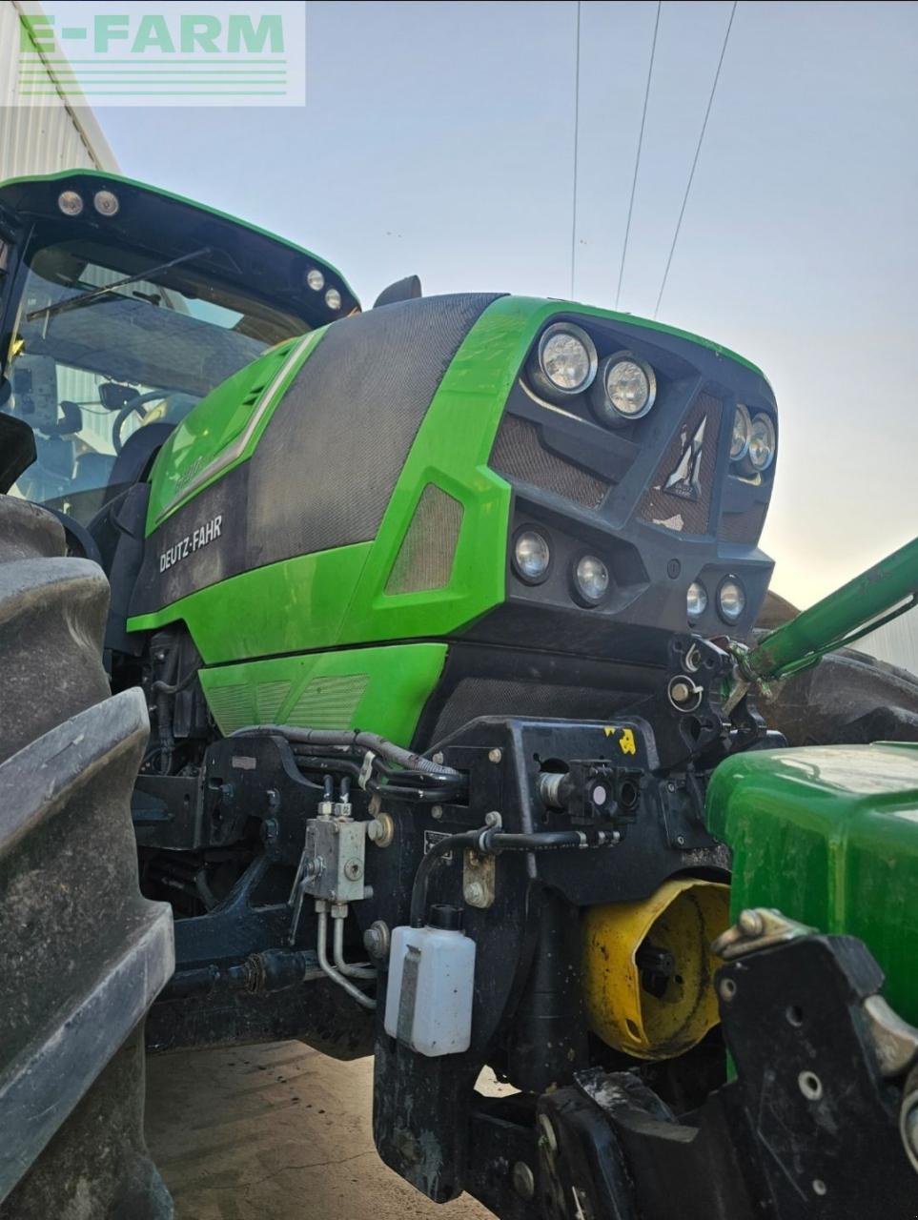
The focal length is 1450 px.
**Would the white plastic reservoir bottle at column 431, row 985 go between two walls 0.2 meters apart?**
Yes.

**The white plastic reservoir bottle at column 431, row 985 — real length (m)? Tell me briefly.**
Roughly 0.25 meters at its longest.

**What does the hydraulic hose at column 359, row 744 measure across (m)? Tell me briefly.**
Something like 0.03 meters.

